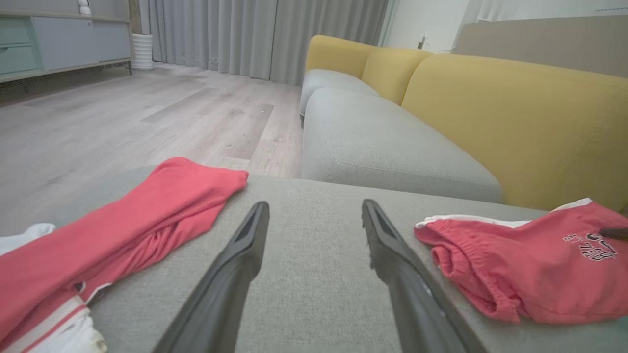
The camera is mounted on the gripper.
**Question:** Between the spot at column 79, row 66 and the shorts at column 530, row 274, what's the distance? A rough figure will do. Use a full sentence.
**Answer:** The distance separating the spot at column 79, row 66 and the shorts at column 530, row 274 is roughly 2.7 m.

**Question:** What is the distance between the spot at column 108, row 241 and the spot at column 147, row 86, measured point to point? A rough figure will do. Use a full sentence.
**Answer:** The spot at column 108, row 241 and the spot at column 147, row 86 sit about 2.5 m from each other.

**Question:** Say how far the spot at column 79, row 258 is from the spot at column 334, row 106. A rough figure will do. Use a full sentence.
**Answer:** The distance separating the spot at column 79, row 258 and the spot at column 334, row 106 is roughly 1.0 m.

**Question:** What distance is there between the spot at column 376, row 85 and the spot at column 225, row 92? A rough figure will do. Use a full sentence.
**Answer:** The straight-line distance between the spot at column 376, row 85 and the spot at column 225, row 92 is 1.5 m.

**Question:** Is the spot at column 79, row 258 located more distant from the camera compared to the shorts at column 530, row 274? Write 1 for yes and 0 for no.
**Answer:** 0

